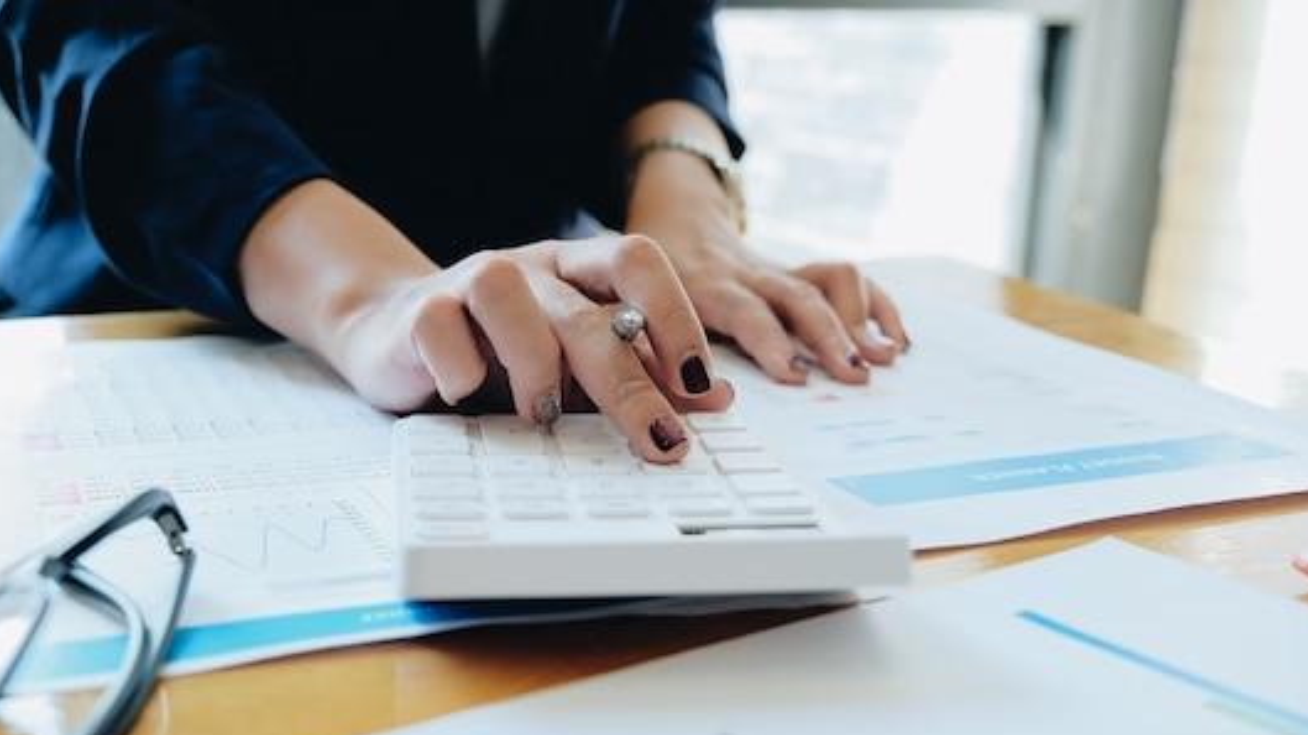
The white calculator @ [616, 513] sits 61.3 centimetres from the camera.
